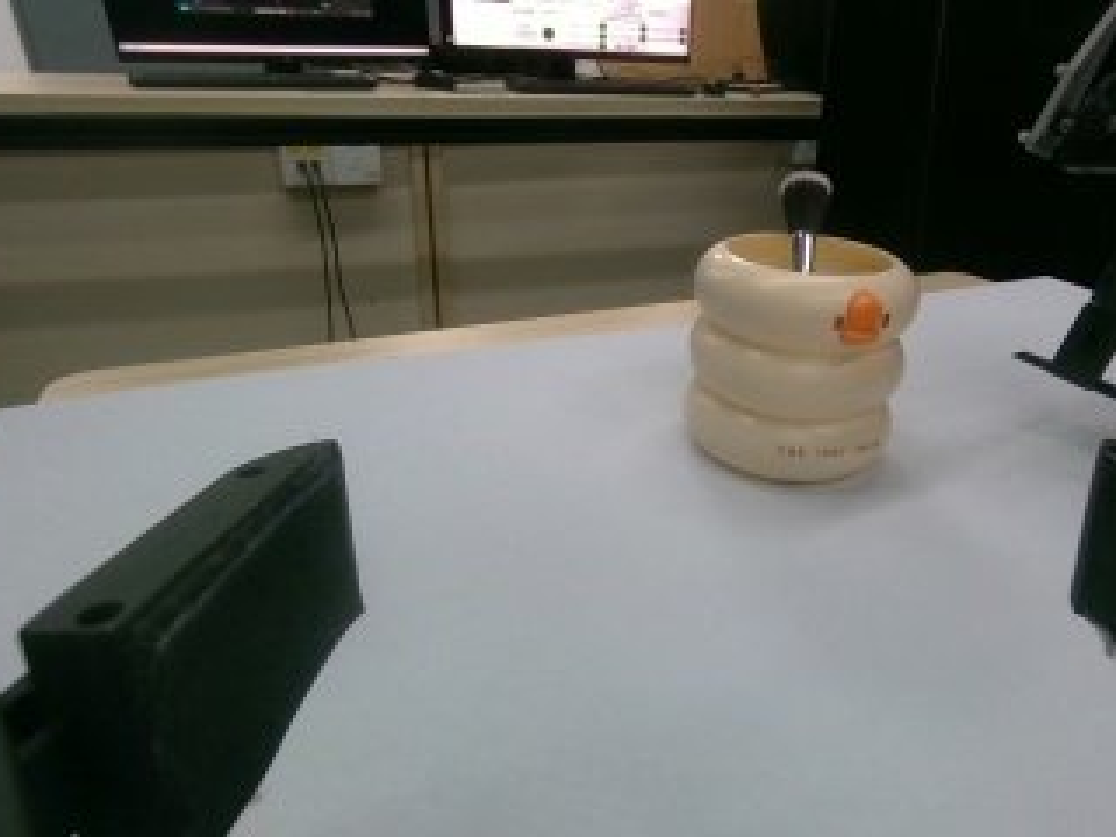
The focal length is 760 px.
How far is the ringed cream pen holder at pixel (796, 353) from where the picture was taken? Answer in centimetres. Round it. 32
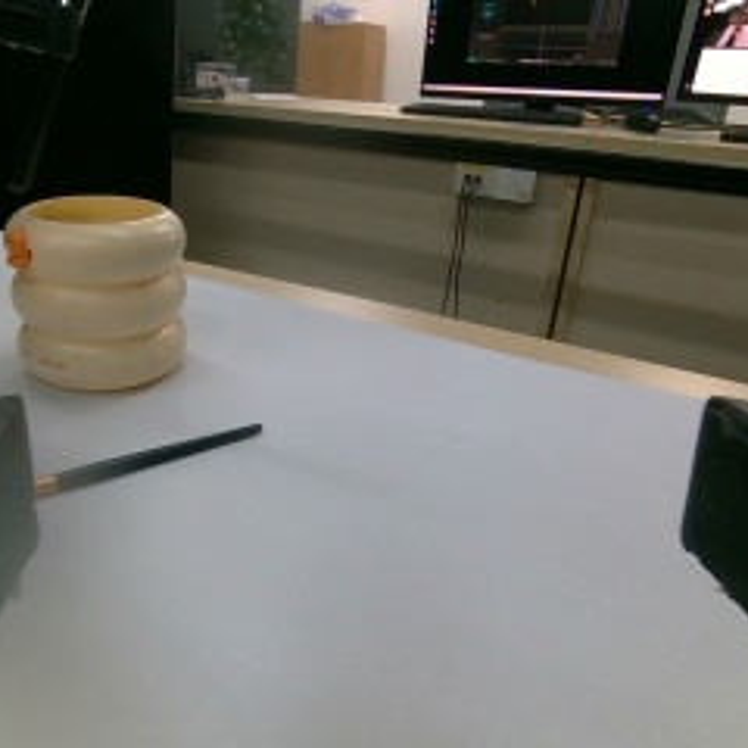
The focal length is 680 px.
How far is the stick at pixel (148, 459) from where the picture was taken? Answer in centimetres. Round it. 33
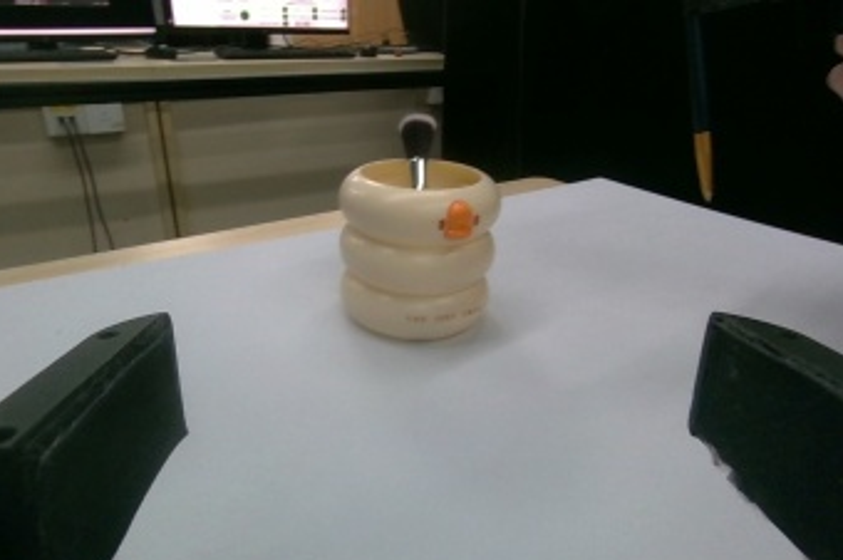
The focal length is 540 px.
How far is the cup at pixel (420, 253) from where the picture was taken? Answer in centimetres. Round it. 31
